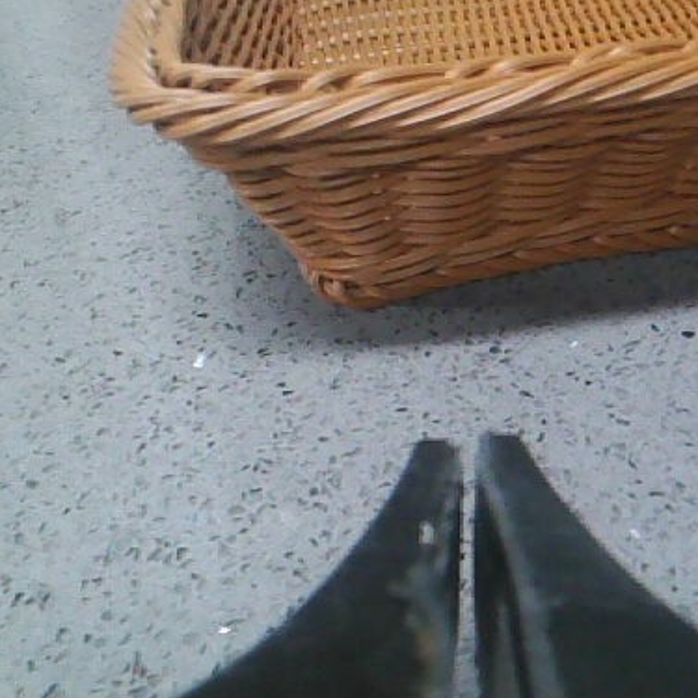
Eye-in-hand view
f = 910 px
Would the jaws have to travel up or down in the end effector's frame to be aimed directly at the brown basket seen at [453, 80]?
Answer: up
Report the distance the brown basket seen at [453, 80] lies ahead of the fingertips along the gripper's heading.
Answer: 74 millimeters
